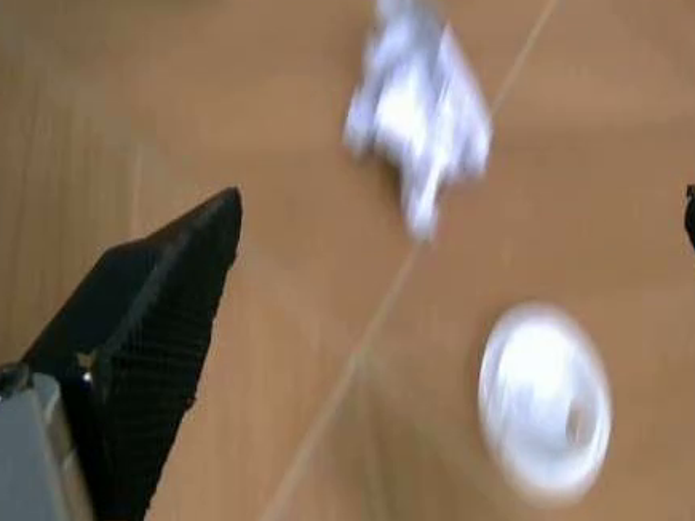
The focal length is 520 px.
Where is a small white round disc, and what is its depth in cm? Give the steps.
Location: (544, 403)
Edges: (478, 401), (611, 401)
Size in pixels = 611 - 478 = 133 px
Physical size: about 10.1 cm
Depth = focal length * physical size / size in pixels = 520 * 10.1 / 133 = 39.5 cm
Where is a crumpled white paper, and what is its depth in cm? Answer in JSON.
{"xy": [416, 115], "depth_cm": 37.5}
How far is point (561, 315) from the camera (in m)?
0.412
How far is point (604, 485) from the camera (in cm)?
36.3
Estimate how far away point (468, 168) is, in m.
0.449
